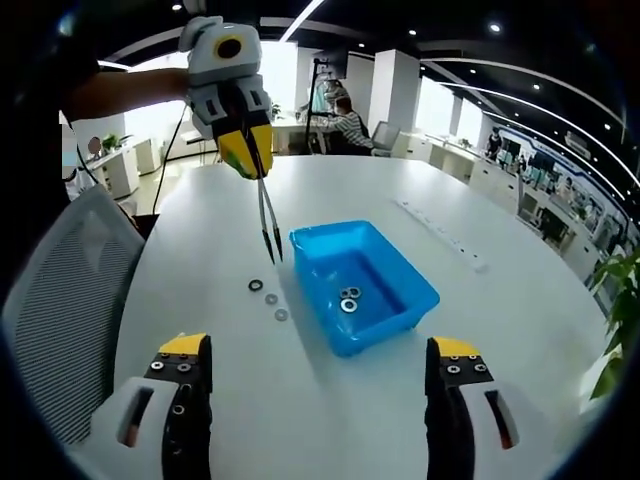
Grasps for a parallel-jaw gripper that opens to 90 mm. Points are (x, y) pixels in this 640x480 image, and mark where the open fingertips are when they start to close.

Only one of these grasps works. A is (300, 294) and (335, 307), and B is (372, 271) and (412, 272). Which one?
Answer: B

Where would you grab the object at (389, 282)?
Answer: [[298, 299], [330, 290]]

